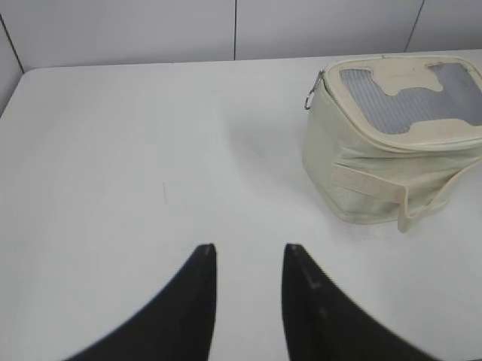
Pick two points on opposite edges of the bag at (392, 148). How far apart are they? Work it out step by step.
True span ≈ 20.0 cm
Edges: (392, 55), (392, 220)
Apparent span = 220 − 55 = 165 px
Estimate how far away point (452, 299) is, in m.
0.38
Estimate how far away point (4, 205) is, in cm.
46.8
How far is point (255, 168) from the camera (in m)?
0.52
